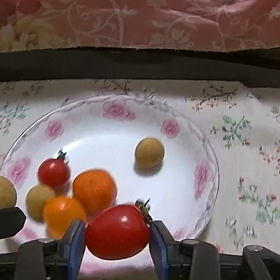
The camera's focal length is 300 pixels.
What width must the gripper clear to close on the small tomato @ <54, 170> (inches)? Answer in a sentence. A grasp on the small tomato @ <54, 170> requires a jaw opening of about 1.1 in.
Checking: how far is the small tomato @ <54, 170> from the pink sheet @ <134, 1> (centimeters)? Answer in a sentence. The actual distance between the small tomato @ <54, 170> and the pink sheet @ <134, 1> is close to 18.9 cm.
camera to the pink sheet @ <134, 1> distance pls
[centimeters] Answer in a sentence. The pink sheet @ <134, 1> appears at a camera distance of 27.8 cm.
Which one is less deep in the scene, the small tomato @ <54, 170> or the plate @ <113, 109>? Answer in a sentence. Depth-wise, of the small tomato @ <54, 170> and the plate @ <113, 109>, the nearer is the small tomato.
